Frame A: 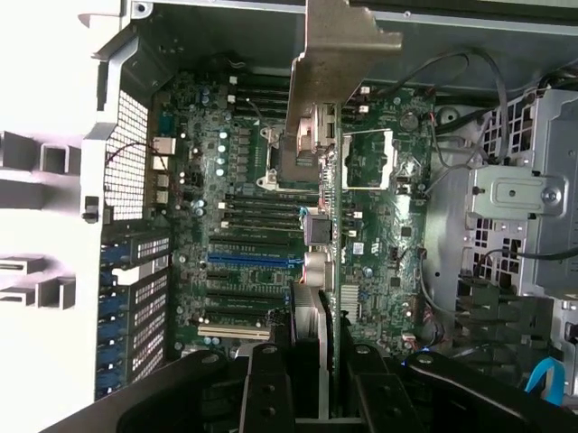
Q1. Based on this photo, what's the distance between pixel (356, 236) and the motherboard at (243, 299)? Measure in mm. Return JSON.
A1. {"estimate_mm": 145}

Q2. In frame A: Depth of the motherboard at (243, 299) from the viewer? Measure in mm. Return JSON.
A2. {"estimate_mm": 402}

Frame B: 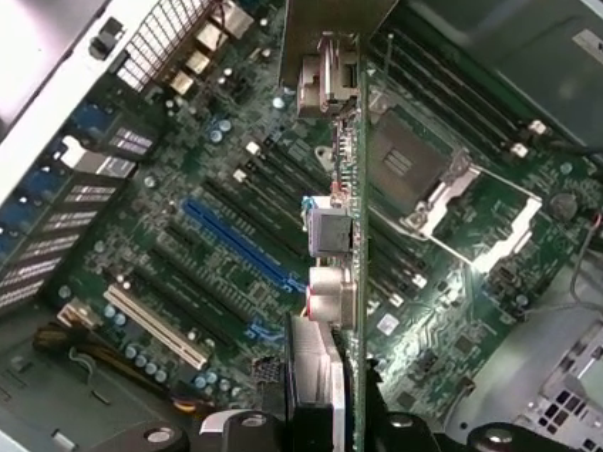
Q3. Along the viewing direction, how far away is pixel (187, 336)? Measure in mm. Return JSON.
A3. {"estimate_mm": 398}

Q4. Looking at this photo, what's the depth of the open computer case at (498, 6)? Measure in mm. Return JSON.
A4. {"estimate_mm": 323}

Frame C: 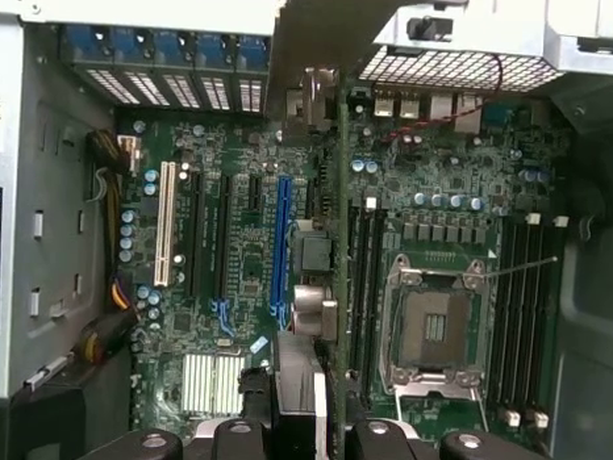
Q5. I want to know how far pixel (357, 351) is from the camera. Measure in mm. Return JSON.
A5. {"estimate_mm": 374}

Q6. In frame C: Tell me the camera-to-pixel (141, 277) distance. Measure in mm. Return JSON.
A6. {"estimate_mm": 355}

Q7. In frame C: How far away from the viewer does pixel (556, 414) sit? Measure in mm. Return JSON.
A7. {"estimate_mm": 384}

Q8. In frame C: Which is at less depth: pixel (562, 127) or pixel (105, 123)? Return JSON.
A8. {"estimate": "pixel (105, 123)"}

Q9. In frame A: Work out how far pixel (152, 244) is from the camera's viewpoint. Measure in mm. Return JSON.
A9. {"estimate_mm": 339}

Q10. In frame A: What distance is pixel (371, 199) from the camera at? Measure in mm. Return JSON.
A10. {"estimate_mm": 400}

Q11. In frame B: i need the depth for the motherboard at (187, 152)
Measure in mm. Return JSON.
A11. {"estimate_mm": 394}

